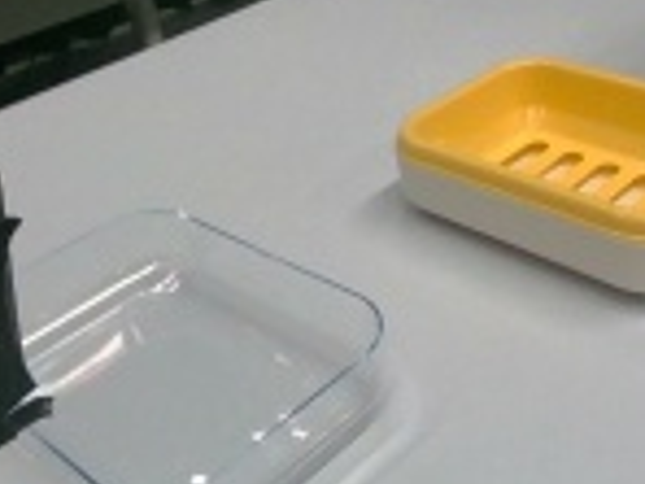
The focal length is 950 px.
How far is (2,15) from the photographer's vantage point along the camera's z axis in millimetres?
1936

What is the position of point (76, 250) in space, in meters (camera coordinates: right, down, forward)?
(-0.092, 0.003, 0.366)

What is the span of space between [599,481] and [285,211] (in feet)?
0.616

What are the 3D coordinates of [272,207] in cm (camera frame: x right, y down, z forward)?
(-2.1, -1.5, 40.4)

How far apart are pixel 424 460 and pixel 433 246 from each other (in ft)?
0.352

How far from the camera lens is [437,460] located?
27.2cm

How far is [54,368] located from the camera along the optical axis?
1.094 feet

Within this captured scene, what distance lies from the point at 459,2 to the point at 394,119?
0.542 feet

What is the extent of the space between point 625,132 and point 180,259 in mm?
185

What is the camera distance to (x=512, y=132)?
40.2 centimetres

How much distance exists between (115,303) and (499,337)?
0.143 metres

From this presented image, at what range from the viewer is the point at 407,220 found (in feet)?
1.244

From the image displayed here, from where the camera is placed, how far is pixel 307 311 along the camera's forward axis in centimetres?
33.5

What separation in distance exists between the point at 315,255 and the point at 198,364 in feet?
0.227

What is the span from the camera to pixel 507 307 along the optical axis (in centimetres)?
32.4

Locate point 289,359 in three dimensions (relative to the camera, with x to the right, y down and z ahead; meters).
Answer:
(-0.010, 0.039, 0.319)

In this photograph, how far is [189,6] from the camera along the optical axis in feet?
7.749

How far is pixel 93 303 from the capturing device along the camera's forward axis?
35.8cm
